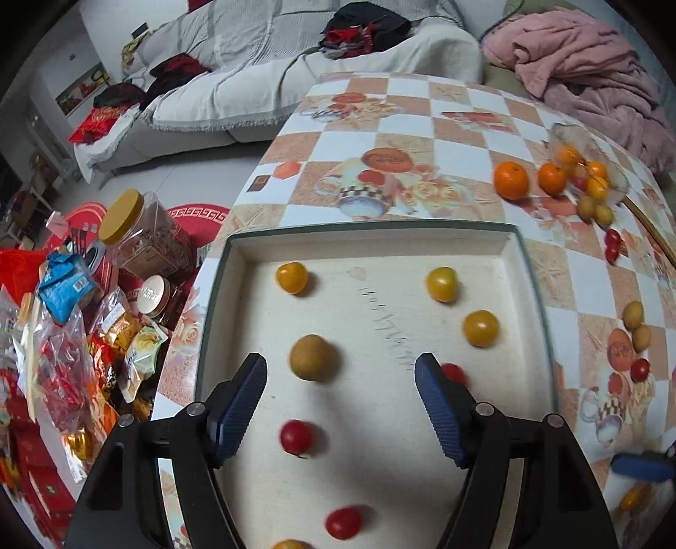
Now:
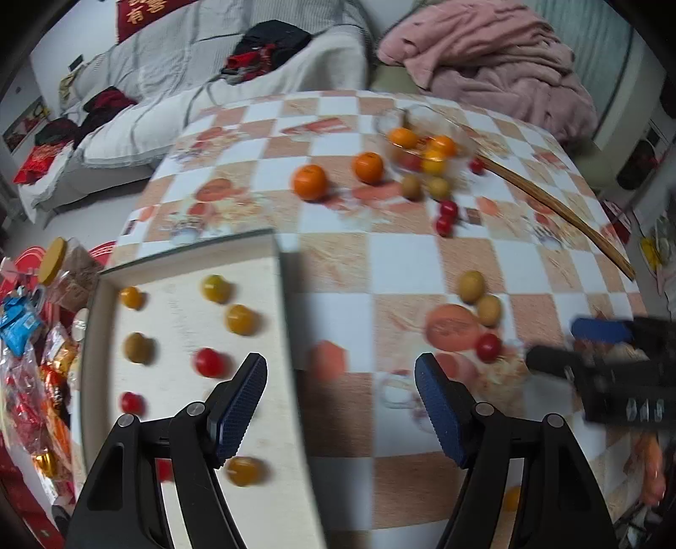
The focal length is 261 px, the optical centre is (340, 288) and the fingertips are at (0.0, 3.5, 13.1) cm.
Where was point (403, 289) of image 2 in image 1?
[594, 310]
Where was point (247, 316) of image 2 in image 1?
[494, 325]
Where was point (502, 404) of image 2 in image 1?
[636, 419]
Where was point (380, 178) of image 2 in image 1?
[560, 192]
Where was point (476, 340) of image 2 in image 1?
[632, 363]
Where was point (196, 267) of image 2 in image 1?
[396, 251]
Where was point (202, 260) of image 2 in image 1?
[404, 244]
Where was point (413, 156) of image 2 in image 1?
[583, 177]
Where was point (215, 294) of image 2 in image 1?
[446, 291]
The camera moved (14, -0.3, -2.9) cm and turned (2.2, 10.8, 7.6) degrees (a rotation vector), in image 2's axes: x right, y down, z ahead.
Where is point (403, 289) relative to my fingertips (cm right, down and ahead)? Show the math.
In image 1: (594, 310)
Lens distortion: too large to triangulate
Depth ≈ 21.3 cm
Right of the camera = (x − centre x) × depth / focal length = (403 − 340) × 21.3 / 261 = 5.1 cm
Down from the camera = (y − centre y) × depth / focal length = (289 − 288) × 21.3 / 261 = 0.1 cm
Offset = (right, down, depth) − fingertips = (5.1, 0.1, 21.3) − (0.0, 3.5, 13.1) = (5.1, -3.4, 8.2) cm
If I closed now, would that point be between the fingertips? no
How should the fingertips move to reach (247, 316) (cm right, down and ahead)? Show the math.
In image 1: (494, 325)
Lens distortion: too large to triangulate
Depth ≈ 18.3 cm
Right of the camera ≈ -6.9 cm
Down from the camera ≈ 2.1 cm
Offset = (right, down, depth) − fingertips = (-6.9, 2.1, 18.3) − (0.0, 3.5, 13.1) = (-6.9, -1.4, 5.2) cm
If I closed now, would that point be between the fingertips? no
